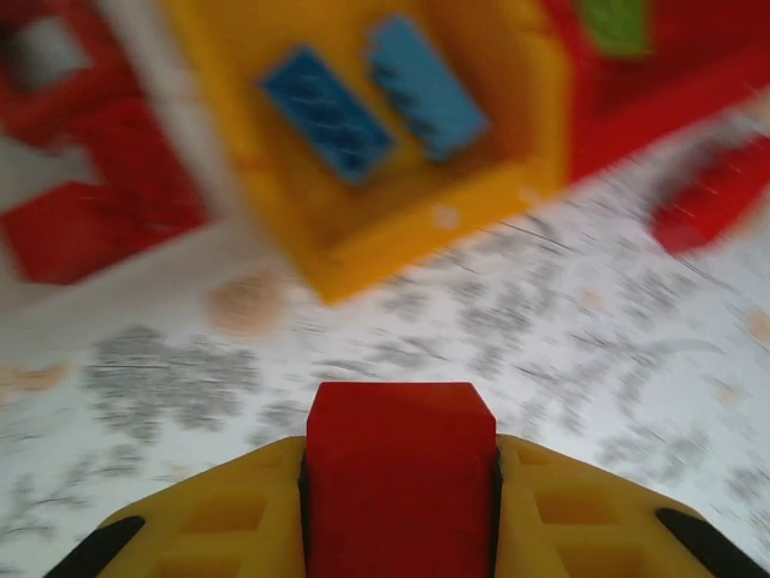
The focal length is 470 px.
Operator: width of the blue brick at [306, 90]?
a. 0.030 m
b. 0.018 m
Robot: a. 0.030 m
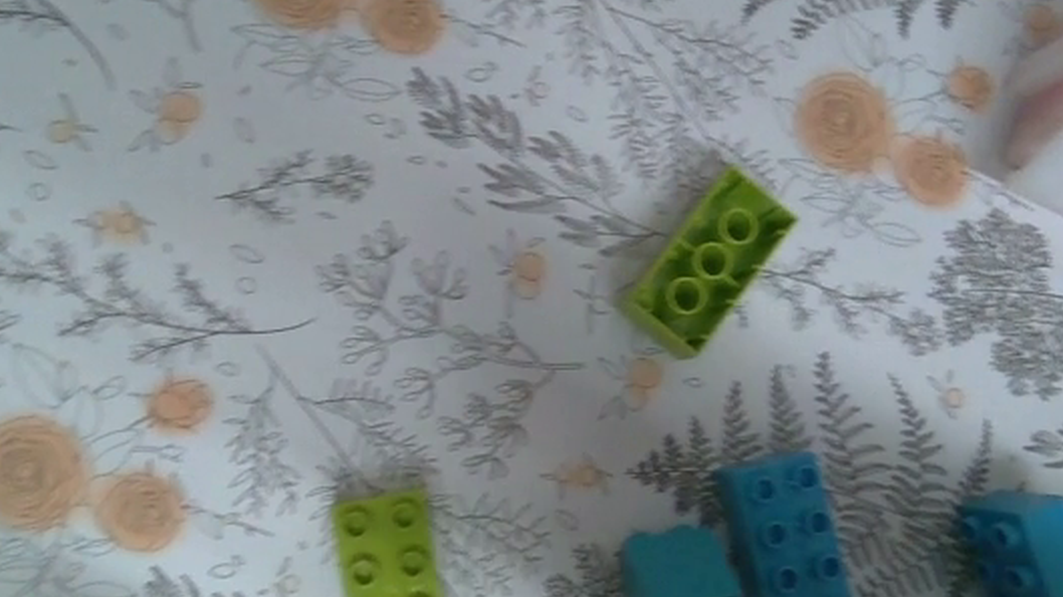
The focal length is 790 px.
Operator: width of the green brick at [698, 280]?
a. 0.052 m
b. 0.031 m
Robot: b. 0.031 m
